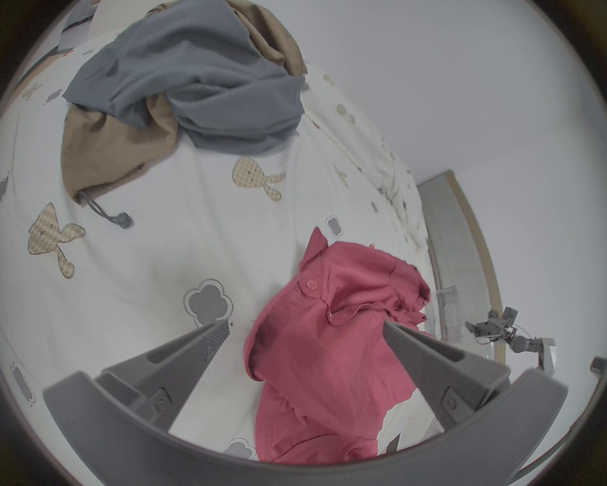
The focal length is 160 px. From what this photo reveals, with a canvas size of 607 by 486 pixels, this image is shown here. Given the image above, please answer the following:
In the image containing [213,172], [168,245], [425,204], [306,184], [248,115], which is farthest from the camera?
[425,204]

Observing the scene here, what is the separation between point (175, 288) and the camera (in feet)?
0.395

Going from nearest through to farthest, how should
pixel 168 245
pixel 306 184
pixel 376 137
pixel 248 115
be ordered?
pixel 168 245
pixel 248 115
pixel 306 184
pixel 376 137

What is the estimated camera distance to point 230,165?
197 mm

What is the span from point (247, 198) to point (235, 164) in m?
0.055

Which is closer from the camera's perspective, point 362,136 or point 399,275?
point 399,275

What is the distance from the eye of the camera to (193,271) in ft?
0.446

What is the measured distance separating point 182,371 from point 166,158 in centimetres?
20.7

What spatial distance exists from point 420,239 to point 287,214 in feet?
2.540

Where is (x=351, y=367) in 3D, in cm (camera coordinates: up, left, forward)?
(-12.4, -4.8, 13.6)

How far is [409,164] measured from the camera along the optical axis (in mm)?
1050

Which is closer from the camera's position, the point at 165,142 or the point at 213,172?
the point at 165,142

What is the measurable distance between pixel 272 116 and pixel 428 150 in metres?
1.305

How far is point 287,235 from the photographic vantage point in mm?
220

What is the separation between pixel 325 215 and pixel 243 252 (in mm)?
174

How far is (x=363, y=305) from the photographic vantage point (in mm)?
218

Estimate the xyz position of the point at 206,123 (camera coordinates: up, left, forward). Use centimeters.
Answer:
(12.6, 10.2, 13.4)

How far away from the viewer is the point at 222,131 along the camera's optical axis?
0.160 metres

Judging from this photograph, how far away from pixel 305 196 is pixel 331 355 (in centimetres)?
23.6

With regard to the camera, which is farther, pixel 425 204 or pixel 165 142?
pixel 425 204

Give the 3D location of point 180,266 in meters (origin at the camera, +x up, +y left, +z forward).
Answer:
(-0.022, 0.113, 0.129)

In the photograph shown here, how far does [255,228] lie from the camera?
0.640ft

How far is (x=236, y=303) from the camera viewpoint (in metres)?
0.152
